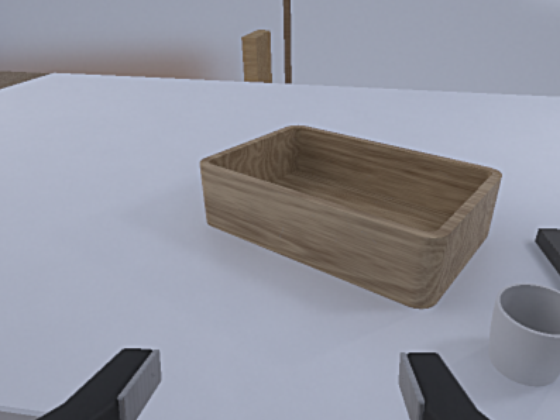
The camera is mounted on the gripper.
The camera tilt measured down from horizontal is 27 degrees.
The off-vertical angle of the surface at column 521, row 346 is 3 degrees.
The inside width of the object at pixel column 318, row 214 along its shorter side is 14.0 cm.
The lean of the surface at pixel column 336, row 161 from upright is 0 degrees.
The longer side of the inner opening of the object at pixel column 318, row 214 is 22.5 cm.
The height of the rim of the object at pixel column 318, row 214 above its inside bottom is 5.3 cm.
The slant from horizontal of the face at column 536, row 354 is 86 degrees.
